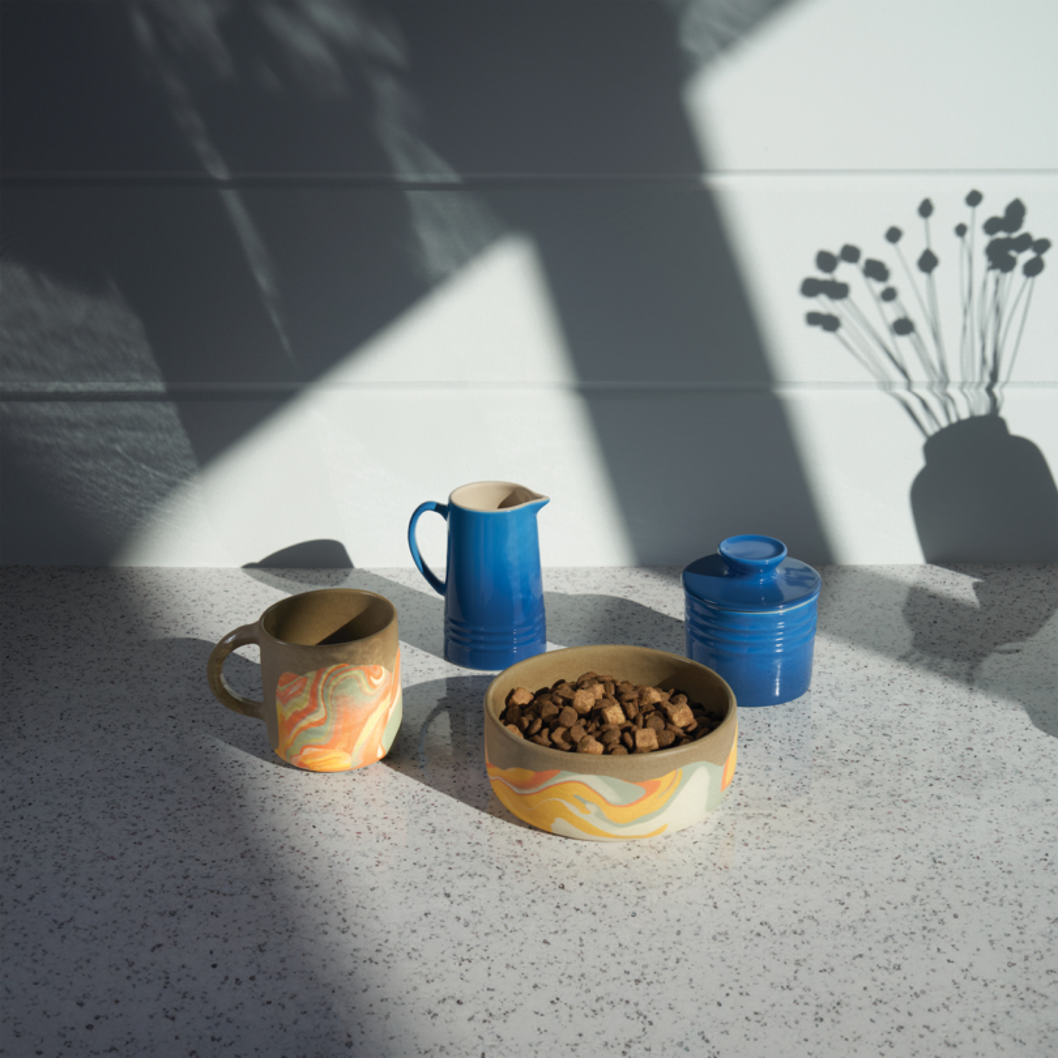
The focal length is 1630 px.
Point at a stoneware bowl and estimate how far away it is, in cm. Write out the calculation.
Pixel: (610, 777)
Opposite edges: (485, 756), (733, 749)
Span in the image = √((733 - 485)² + (756 - 749)²) = 248 px
Actual span ≈ 14.5 cm
Depth = focal length · actual span / span in the image = 1630 · 14.5 / 248 = 95.3 cm
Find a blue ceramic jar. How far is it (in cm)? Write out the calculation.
Pixel: (753, 618)
Opposite edges: (730, 537), (776, 704)
Span in the image = √((776 - 730)² + (704 - 537)²) = 173 px
Actual span ≈ 11.7 cm
Depth = focal length · actual span / span in the image = 1630 · 11.7 / 173 = 110.2 cm
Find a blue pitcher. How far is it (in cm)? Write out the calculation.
Pixel: (489, 574)
Opposite edges: (482, 481), (495, 669)
Span in the image = √((495 - 482)² + (669 - 481)²) = 188 px
Actual span ≈ 13.3 cm
Depth = focal length · actual span / span in the image = 1630 · 13.3 / 188 = 115.3 cm
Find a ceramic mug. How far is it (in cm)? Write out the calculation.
Pixel: (321, 677)
Opposite edges: (290, 597), (358, 767)
Span in the image = √((358 - 290)² + (767 - 597)²) = 183 px
Actual span ≈ 11.5 cm
Depth = focal length · actual span / span in the image = 1630 · 11.5 / 183 = 102.4 cm
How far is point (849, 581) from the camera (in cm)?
135.2
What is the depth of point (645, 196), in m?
1.295
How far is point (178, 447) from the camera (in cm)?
136.6
